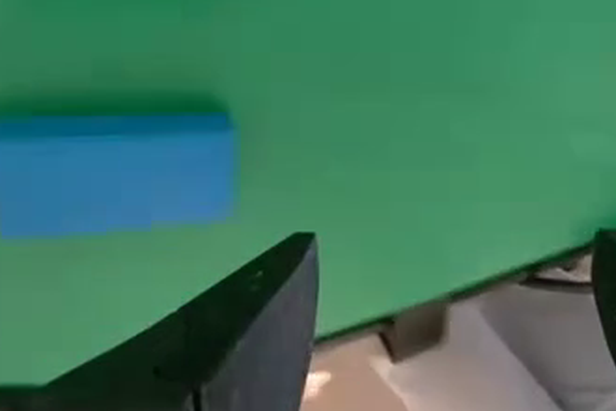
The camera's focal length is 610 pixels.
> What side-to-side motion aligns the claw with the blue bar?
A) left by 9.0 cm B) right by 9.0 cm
A
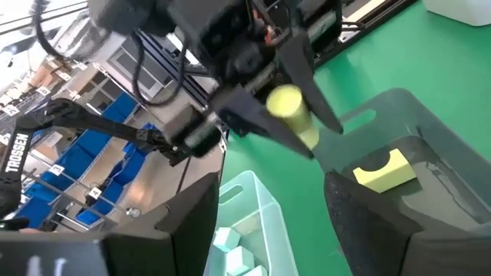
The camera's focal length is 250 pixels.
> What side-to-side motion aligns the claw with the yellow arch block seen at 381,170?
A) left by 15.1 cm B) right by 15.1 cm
B
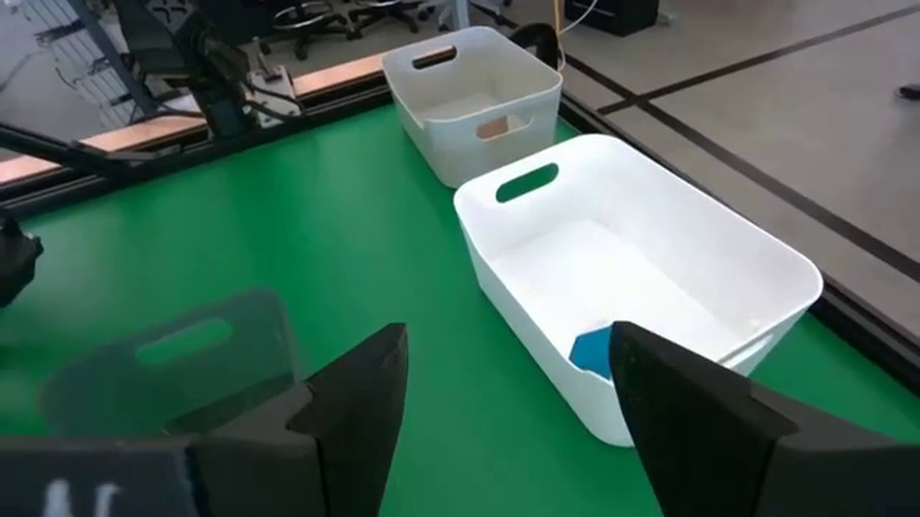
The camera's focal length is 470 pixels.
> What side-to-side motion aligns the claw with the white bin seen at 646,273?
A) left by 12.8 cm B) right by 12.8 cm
B
